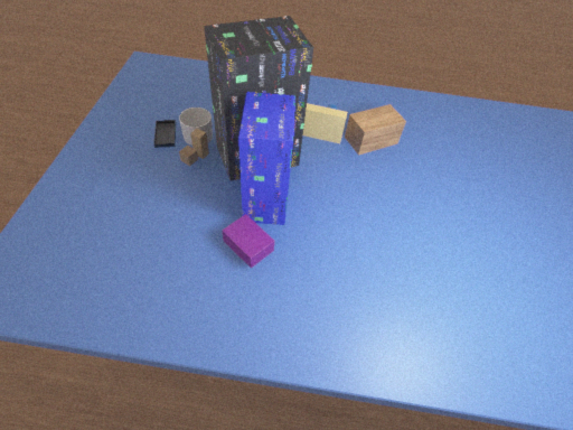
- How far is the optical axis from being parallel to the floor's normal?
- 38 degrees.
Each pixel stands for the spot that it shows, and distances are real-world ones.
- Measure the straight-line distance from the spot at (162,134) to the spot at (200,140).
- 12.4 centimeters.
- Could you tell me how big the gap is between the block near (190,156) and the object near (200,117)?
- 2.4 centimeters.
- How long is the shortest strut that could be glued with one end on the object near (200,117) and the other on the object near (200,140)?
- 0.9 centimeters.
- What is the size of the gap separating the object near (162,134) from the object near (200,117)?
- 1.7 centimeters.
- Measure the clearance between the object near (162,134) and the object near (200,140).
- 4.7 centimeters.
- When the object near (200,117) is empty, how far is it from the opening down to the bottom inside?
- 4.7 centimeters.
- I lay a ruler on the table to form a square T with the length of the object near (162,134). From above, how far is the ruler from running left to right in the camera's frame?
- 13 degrees.
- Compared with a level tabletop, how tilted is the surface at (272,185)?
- 90 degrees.
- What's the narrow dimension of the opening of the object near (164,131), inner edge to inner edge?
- 3.8 centimeters.
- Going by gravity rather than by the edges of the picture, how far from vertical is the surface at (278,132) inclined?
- 90 degrees.
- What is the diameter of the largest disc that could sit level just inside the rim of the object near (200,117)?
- 6.0 centimeters.
